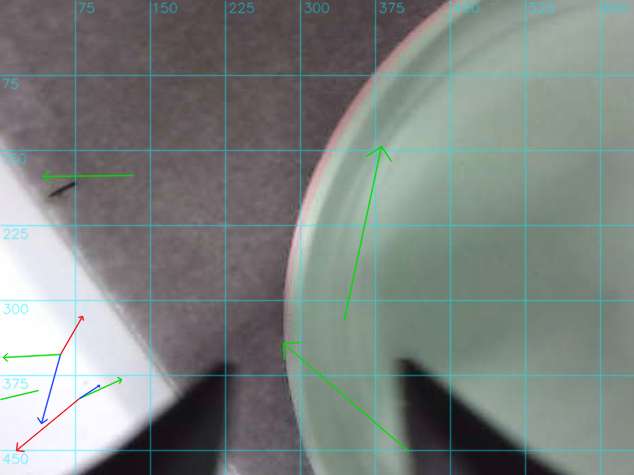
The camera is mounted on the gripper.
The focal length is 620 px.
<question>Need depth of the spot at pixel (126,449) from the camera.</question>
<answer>8.7 cm</answer>
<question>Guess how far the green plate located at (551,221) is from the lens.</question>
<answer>19.8 cm</answer>
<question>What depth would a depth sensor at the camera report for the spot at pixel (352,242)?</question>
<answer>18.1 cm</answer>
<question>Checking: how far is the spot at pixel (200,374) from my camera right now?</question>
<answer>19.9 cm</answer>
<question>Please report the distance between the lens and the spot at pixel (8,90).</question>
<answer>18.3 cm</answer>
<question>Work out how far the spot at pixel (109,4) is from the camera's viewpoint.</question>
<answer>18.3 cm</answer>
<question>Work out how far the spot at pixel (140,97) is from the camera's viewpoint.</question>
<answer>18.7 cm</answer>
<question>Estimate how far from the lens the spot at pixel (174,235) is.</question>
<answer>19.2 cm</answer>
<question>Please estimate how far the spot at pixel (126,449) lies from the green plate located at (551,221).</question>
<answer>15.4 cm</answer>
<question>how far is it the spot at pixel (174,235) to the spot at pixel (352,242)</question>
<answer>5.6 cm</answer>
